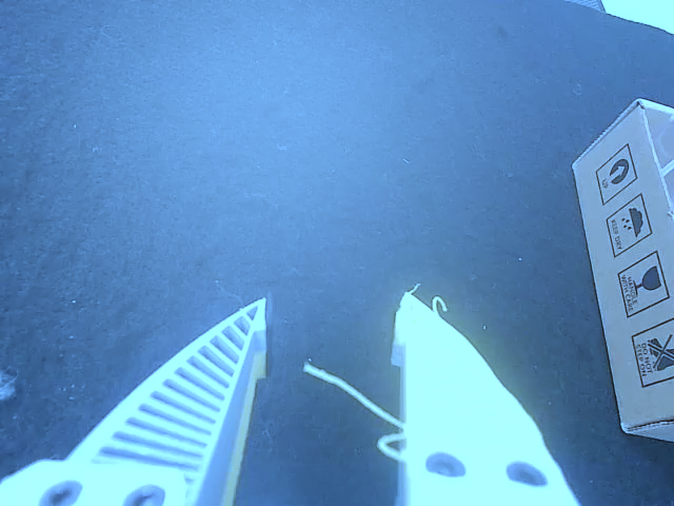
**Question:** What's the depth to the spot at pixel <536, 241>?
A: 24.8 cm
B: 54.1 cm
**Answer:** A

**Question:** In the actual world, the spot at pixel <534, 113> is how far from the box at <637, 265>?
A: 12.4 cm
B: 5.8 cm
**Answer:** A

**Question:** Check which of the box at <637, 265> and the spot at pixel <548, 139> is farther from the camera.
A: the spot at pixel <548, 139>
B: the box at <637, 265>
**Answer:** A

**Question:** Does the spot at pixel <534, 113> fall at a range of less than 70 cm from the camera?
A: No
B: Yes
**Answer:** B

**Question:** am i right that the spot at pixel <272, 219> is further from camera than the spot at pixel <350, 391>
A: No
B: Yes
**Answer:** B

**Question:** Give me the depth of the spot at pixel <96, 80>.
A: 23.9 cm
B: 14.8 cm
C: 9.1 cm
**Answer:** A

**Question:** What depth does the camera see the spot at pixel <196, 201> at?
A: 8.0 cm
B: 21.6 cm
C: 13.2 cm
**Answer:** B

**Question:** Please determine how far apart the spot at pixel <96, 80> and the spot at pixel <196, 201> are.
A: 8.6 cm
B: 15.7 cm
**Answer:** A

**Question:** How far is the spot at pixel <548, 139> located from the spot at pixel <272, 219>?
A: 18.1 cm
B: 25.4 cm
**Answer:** A

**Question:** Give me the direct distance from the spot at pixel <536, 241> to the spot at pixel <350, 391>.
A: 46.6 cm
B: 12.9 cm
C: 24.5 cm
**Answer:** B

